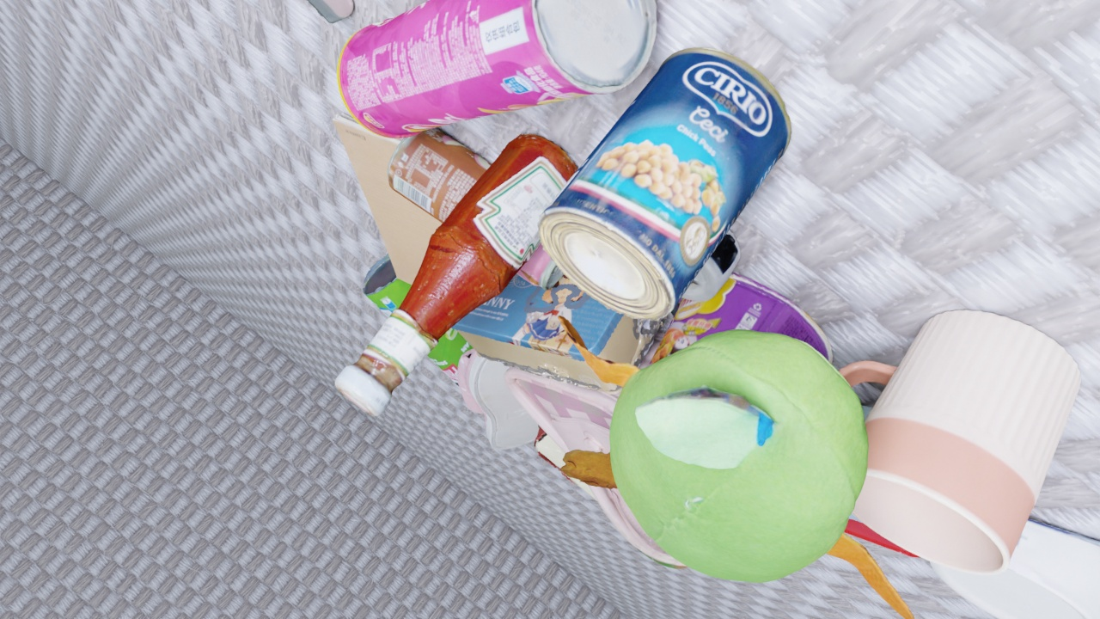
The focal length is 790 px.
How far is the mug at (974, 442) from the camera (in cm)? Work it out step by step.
Edge pixels: (959, 310), (959, 569)
Real size ≈ 13.4 cm
Size in the image = 569 - 310 = 259 px
Depth = focal length * real size / size in the image = 790 * 13.4 / 259 = 40.9 cm
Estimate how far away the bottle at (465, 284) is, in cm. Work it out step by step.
Edge pixels: (559, 145), (350, 403)
Real size ≈ 21.1 cm
Size in the image = sqrt((559 - 350)^2 + (403 - 145)^2) = 332 px
Depth = focal length * real size / size in the image = 790 * 21.1 / 332 = 50.2 cm
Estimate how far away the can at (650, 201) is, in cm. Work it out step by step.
Edge pixels: (749, 65), (588, 294)
Real size ≈ 13.3 cm
Size in the image = sqrt((749 - 588)^2 + (294 - 65)^2) = 280 px
Depth = focal length * real size / size in the image = 790 * 13.3 / 280 = 37.5 cm
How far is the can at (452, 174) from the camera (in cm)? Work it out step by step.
Edge pixels: (391, 160), (562, 276)
Real size ≈ 15.4 cm
Size in the image = sqrt((562 - 391)^2 + (276 - 160)^2) = 207 px
Depth = focal length * real size / size in the image = 790 * 15.4 / 207 = 58.8 cm
